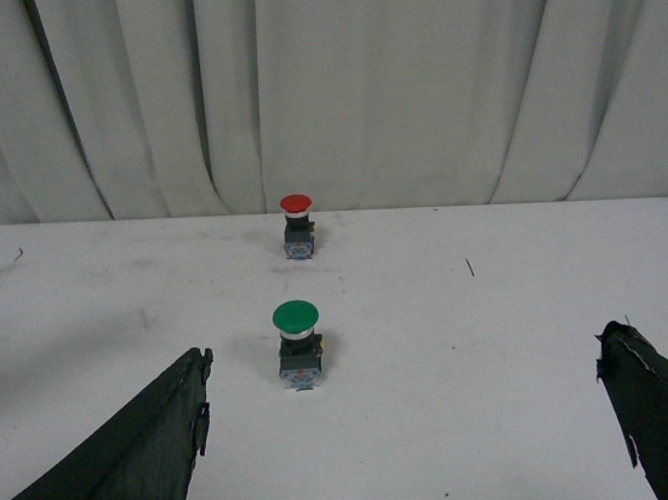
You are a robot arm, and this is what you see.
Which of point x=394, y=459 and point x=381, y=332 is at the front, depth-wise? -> Point x=394, y=459.
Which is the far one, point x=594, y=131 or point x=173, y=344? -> Point x=594, y=131.
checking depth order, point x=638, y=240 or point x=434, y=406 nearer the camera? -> Point x=434, y=406.
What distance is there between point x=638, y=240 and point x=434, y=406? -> Approximately 0.400 metres.
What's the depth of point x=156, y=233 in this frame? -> Approximately 0.679 metres.
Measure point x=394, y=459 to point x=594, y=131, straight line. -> Approximately 0.514 metres.
